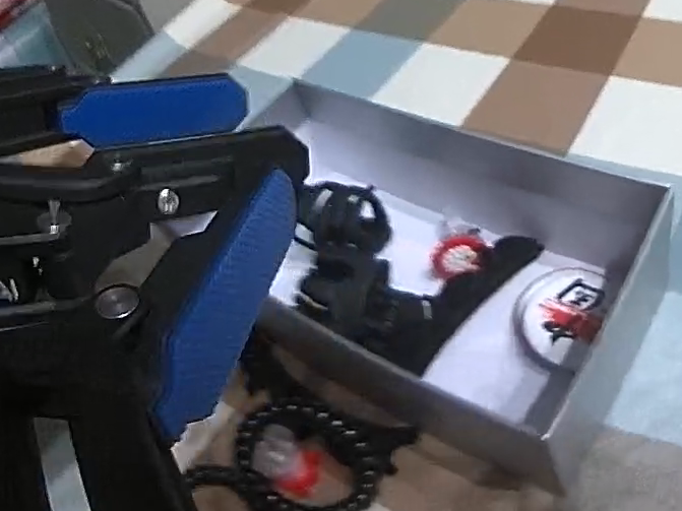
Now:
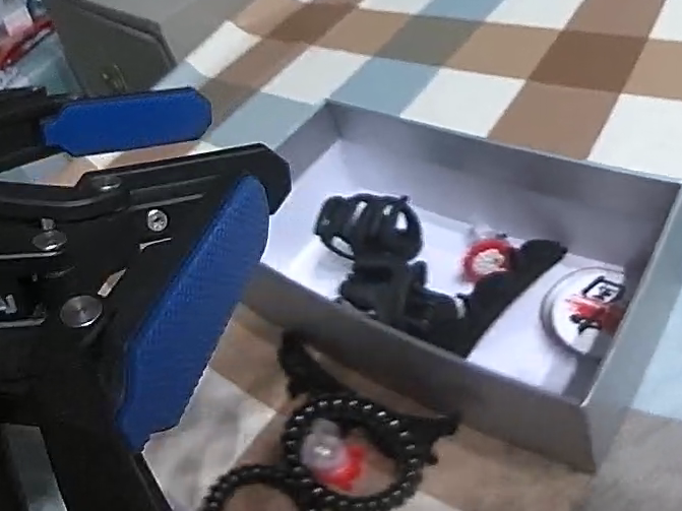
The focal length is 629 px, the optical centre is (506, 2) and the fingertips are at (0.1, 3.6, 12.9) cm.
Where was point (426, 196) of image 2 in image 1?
[397, 184]
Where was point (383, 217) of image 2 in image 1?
[349, 207]
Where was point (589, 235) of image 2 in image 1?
[568, 233]
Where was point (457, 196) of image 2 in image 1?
[430, 186]
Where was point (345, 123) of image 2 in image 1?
[314, 104]
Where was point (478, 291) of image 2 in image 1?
[446, 290]
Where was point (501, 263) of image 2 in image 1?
[473, 260]
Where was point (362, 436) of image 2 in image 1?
[318, 443]
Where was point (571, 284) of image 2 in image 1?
[546, 287]
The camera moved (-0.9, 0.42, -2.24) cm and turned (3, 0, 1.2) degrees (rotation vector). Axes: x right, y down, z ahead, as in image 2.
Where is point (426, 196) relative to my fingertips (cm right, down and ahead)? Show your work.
In image 1: (397, 184)
Lens distortion: small
Corrected for the turn = (397, 184) rotated by (-3, 0, -1.2) degrees = (399, 223)
Parallax in x = 399 - 426 = -27 px
Pixels from centre = 399 - 506 = -107 px
Depth = (focal length × move right - pixels from centre × move ahead) / parallax = (629 × (-0.9) - (-107) × (-2.24)) / (-27) = (-566.1 - 239.68) / (-27) = -805.78 / (-27) = 29.8 cm
Right of the camera ≈ -3.9 cm
Down from the camera ≈ 9.6 cm
From the fingertips = (right, down, depth) - fingertips = (-3.9, 9.6, 29.8) - (0.1, 3.6, 12.9) = (-4.0, 6.0, 16.9) cm
If I closed now, would that point be between the fingertips? no
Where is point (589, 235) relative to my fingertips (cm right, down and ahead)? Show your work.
In image 1: (568, 233)
Lens distortion: small
Corrected for the turn = (568, 233) rotated by (-3, 0, -1.2) degrees = (575, 270)
Parallax in y = 270 - 235 = 35 px
Pixels from centre = 270 - 2 = 268 px
Depth = (focal length × move down - pixels from centre × move ahead) / parallax = (629 × 0.42 - 268 × (-2.24)) / 35 = (264.18 - (-600.32)) / 35 = 864.5 / 35 = 24.7 cm
Right of the camera ≈ 3.4 cm
Down from the camera ≈ 9.7 cm
From the fingertips = (right, down, depth) - fingertips = (3.4, 9.7, 24.7) - (0.1, 3.6, 12.9) = (3.3, 6.1, 11.8) cm
If I closed now, would that point be between the fingertips? no
